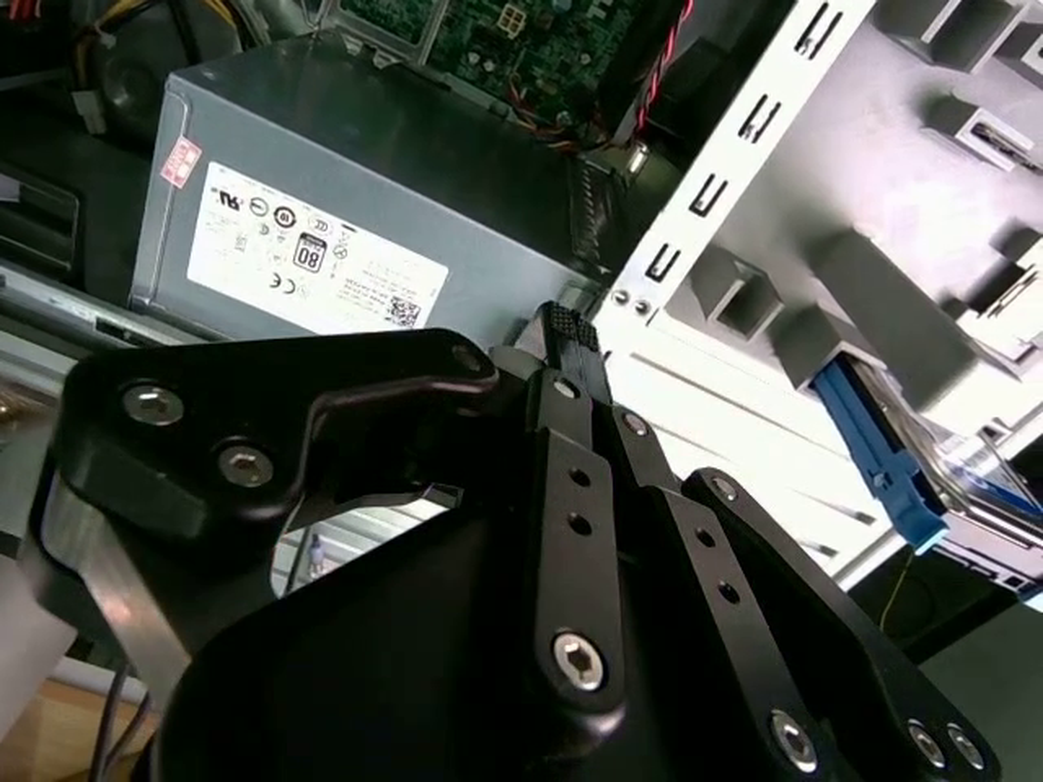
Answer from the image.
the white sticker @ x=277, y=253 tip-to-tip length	7.8cm
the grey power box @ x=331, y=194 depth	19.4cm
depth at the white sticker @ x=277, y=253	20.5cm
